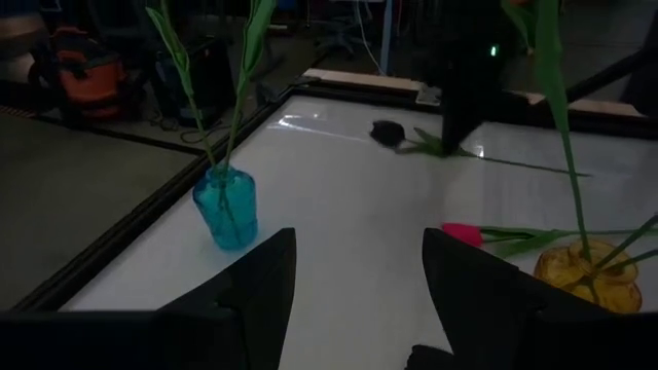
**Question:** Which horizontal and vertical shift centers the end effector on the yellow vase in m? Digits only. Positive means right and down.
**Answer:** (+0.180, +0.098)

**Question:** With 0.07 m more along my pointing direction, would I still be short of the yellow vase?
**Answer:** Yes

